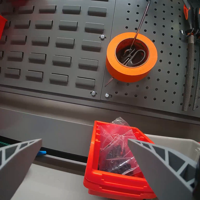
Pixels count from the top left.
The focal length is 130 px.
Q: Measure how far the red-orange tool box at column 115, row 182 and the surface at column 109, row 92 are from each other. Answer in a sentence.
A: The distance of the red-orange tool box at column 115, row 182 from the surface at column 109, row 92 is about 0.224 m.
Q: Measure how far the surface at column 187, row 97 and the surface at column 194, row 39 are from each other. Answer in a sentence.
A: The distance of the surface at column 187, row 97 from the surface at column 194, row 39 is about 0.161 m.
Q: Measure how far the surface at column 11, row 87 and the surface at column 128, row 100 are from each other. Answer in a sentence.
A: The distance of the surface at column 11, row 87 from the surface at column 128, row 100 is about 0.341 m.
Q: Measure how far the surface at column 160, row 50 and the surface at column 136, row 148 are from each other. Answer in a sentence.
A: The distance of the surface at column 160, row 50 from the surface at column 136, row 148 is about 0.323 m.
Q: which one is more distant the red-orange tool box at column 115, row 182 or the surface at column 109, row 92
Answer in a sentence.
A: When the red-orange tool box at column 115, row 182 and the surface at column 109, row 92 are compared by camera distance, the farther is the surface at column 109, row 92.
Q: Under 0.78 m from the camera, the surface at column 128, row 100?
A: yes
